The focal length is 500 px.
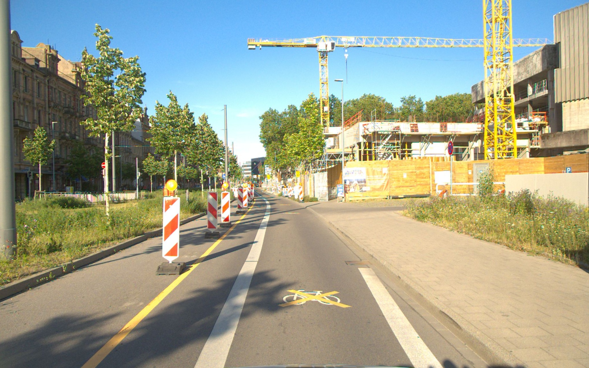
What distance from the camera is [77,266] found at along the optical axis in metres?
9.06

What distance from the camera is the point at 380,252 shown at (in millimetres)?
10628

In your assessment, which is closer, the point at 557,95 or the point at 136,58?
the point at 136,58

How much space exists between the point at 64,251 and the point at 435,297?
24.9 feet

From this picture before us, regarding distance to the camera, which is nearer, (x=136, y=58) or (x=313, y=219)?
(x=136, y=58)

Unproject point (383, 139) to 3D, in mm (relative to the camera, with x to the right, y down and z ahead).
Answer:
(9180, -4293, 53675)

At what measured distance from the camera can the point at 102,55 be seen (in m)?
15.1

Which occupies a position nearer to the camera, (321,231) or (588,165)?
(321,231)

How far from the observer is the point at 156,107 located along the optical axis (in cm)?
2510

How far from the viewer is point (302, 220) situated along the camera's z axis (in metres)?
21.3

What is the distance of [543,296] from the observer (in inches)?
245

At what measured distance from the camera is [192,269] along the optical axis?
922 centimetres

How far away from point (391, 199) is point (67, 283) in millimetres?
28467

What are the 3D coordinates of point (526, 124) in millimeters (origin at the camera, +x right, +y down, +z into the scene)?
(25872, -6113, 56375)

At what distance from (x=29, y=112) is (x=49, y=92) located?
673cm

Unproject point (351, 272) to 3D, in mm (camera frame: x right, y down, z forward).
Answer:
(950, 1581, 9020)

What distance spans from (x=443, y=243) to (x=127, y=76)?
10957 millimetres

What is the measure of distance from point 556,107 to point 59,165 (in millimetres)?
65144

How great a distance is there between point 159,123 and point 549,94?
157 ft

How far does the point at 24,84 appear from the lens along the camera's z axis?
62332 millimetres

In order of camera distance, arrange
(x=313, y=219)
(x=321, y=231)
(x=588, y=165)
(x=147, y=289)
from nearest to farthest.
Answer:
1. (x=147, y=289)
2. (x=321, y=231)
3. (x=313, y=219)
4. (x=588, y=165)

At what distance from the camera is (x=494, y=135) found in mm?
49997

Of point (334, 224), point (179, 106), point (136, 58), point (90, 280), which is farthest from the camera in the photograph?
point (179, 106)
